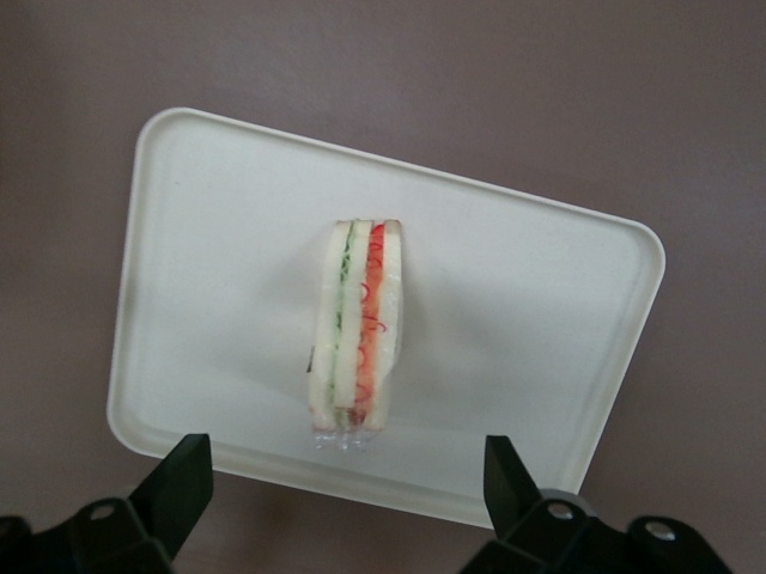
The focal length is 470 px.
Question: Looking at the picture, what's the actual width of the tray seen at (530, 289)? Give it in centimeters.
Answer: roughly 26.9 centimeters

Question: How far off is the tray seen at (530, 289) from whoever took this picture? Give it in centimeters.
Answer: roughly 34.3 centimeters

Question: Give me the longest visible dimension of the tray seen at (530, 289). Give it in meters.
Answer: roughly 0.386 meters

